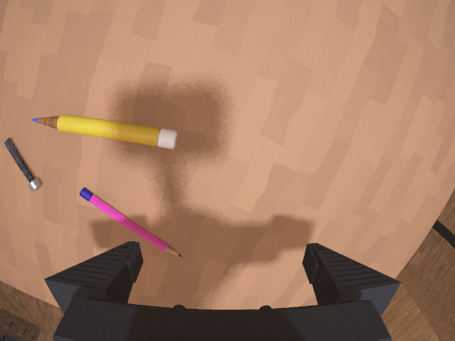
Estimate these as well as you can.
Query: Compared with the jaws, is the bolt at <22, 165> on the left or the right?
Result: left
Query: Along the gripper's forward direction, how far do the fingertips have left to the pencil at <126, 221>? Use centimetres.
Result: 5.3 cm
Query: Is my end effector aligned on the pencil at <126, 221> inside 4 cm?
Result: nope
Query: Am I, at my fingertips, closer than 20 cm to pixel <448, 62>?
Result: nope
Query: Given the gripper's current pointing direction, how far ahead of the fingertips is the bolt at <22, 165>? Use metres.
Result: 0.045 m
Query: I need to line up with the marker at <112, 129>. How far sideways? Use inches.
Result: left 2.9 in
